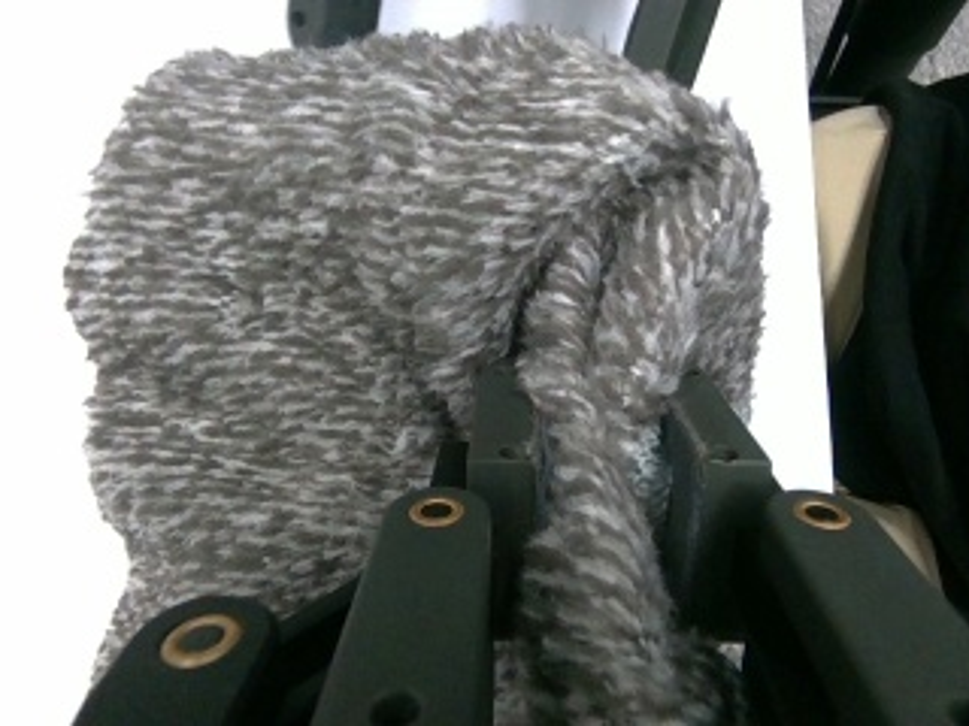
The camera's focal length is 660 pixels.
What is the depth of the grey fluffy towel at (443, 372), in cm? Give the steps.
True span ≈ 10.4 cm
Edge pixels: (91, 357), (747, 386)
Apparent span = √((747 - 91)² + (386 - 357)²) = 657 px
Depth = focal length · true span / apparent span = 660 · 10.4 / 657 = 10.4 cm
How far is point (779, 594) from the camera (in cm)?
6.5
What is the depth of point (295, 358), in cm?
10.5
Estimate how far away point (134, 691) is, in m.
0.051
